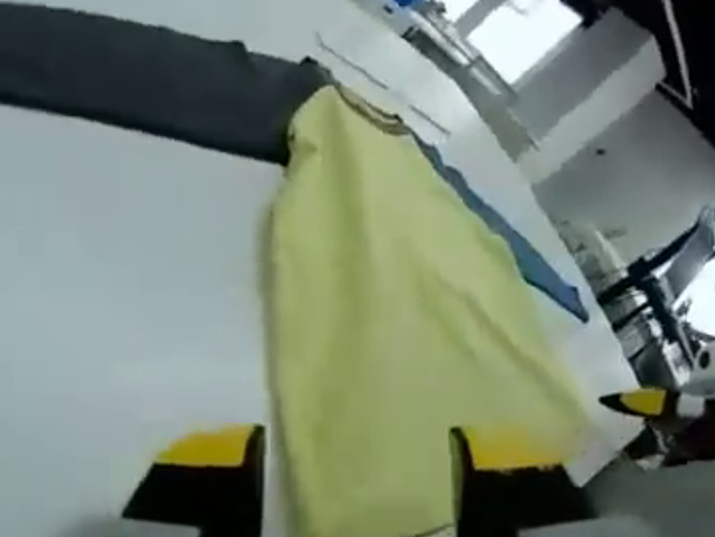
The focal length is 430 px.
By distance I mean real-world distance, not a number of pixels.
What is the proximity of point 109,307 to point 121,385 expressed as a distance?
0.031 metres

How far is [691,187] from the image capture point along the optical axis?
147.44 inches

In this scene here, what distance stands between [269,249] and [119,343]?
0.341 ft

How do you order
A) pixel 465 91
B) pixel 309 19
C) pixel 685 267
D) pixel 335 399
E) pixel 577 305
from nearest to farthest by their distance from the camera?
1. pixel 335 399
2. pixel 309 19
3. pixel 577 305
4. pixel 685 267
5. pixel 465 91

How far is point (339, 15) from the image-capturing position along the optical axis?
0.735m

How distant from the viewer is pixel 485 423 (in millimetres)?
264

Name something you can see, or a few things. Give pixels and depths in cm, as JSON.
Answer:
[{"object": "yellow shirt", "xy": [395, 333], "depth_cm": 25.2}]

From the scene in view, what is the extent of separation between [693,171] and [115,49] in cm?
555.2

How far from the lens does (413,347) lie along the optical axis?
0.842ft

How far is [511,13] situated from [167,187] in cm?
676.3

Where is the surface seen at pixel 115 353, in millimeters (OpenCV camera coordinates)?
(-87, 32, 132)

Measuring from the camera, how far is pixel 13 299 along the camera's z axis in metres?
0.111

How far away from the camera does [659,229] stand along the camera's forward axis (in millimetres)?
3988

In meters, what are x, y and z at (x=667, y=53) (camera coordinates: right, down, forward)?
(3.535, -2.376, 3.327)

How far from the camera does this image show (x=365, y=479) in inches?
6.87

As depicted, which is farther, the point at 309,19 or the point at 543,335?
the point at 309,19

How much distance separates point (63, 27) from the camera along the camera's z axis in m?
0.188

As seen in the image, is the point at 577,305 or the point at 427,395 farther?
the point at 577,305
